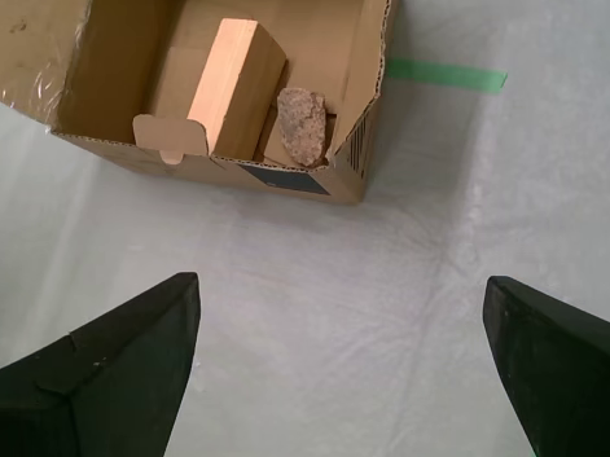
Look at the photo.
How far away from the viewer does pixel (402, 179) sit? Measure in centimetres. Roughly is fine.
approx. 40 centimetres
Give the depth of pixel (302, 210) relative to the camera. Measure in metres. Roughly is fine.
approx. 0.42 metres
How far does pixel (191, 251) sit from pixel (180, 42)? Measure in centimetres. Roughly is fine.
approx. 21 centimetres
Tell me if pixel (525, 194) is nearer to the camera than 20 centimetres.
no
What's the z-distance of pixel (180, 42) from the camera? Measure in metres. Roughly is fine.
approx. 0.48 metres
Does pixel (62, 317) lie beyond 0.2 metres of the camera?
yes
